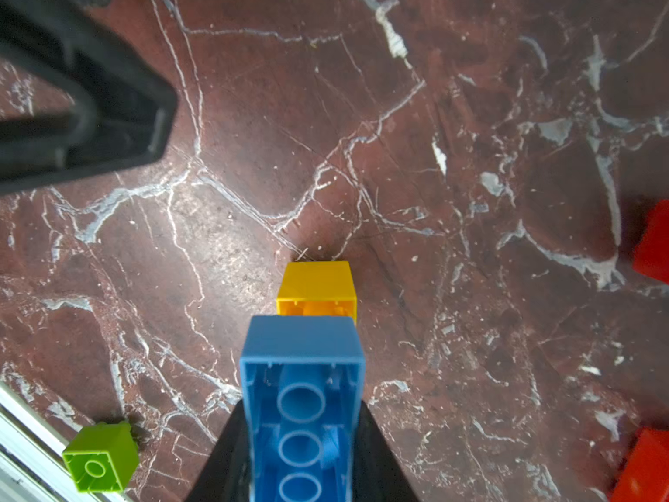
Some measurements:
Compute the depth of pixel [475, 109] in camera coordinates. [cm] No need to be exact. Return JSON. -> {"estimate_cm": 14}
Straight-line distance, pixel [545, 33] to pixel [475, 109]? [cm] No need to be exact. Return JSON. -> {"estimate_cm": 4}
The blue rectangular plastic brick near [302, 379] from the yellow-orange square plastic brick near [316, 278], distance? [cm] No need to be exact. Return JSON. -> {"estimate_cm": 6}
